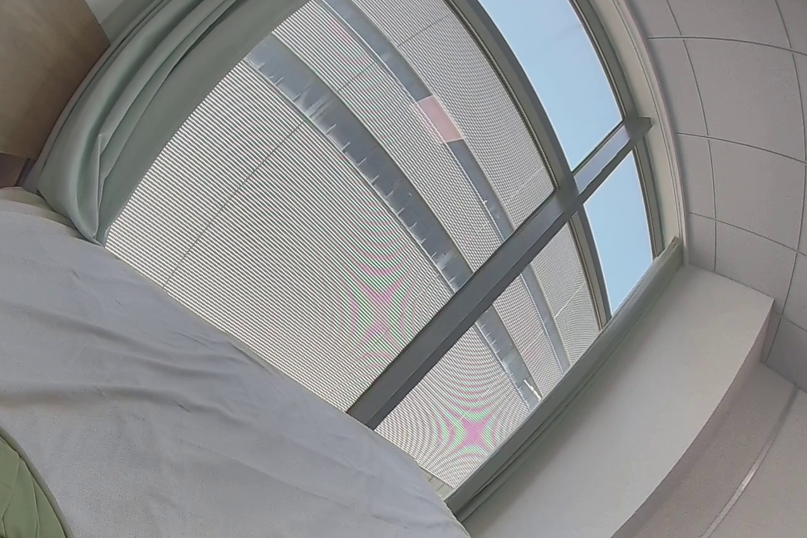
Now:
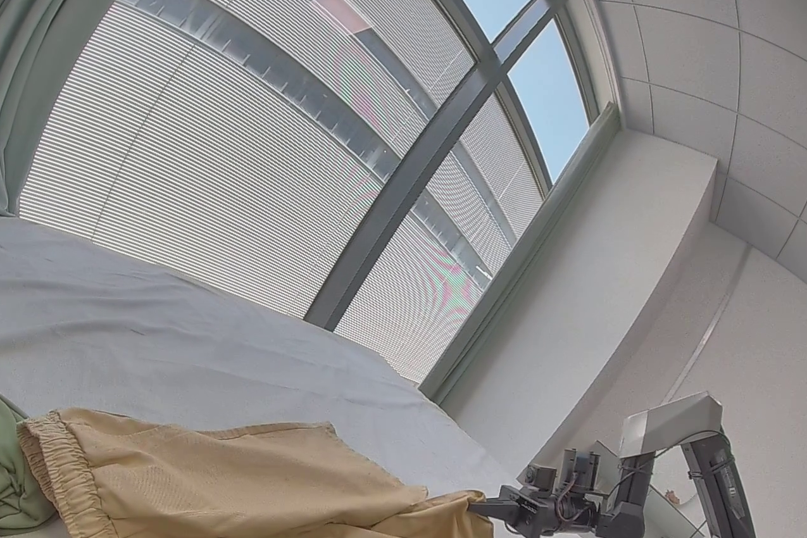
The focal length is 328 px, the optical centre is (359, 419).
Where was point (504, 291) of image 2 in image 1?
[549, 417]
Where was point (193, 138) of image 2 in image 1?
[282, 219]
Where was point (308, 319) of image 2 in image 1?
[352, 414]
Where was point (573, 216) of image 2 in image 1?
[627, 348]
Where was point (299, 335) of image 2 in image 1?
[341, 430]
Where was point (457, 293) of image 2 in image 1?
[503, 407]
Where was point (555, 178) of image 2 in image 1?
[614, 310]
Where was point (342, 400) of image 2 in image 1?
[368, 515]
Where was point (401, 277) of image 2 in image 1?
[451, 388]
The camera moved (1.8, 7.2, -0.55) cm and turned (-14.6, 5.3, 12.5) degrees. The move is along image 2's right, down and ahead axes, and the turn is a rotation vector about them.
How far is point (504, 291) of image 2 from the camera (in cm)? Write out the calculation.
Match in image 1: (549, 417)
Lens distortion: too large to triangulate
Depth by eye: about 192.8 cm
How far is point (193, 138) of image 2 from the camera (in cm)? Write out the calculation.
Match in image 1: (282, 219)
Lens distortion: too large to triangulate
Depth by eye: about 77.9 cm
